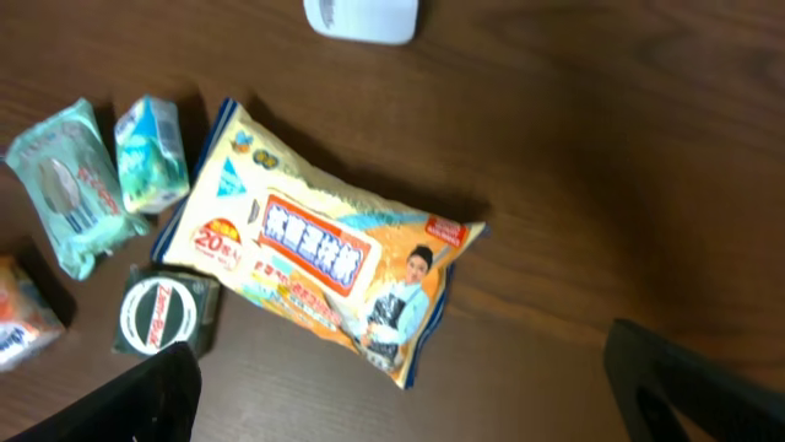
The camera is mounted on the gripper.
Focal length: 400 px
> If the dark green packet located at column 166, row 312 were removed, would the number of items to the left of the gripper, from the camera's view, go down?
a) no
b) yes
b
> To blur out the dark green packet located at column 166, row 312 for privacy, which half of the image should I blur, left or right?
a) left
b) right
a
